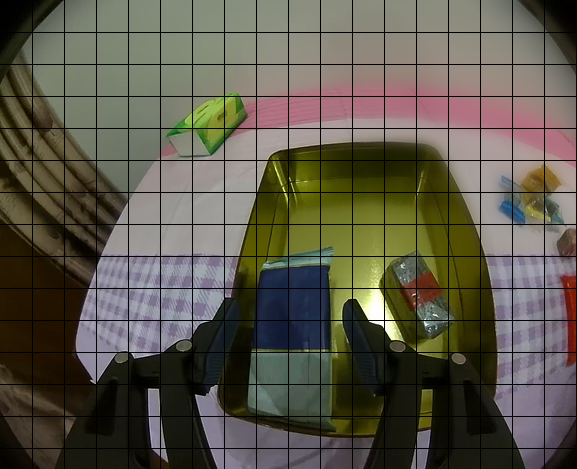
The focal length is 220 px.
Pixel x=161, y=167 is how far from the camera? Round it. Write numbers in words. forty centimetres
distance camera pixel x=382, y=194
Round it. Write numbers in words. twenty-two centimetres
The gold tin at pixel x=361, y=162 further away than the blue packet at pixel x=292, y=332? yes
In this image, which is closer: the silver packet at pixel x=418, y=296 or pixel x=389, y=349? pixel x=389, y=349
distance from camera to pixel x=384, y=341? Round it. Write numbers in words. eight centimetres
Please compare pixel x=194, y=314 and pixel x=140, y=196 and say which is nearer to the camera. pixel x=194, y=314
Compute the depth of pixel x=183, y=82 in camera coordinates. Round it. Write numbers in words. thirty-nine centimetres
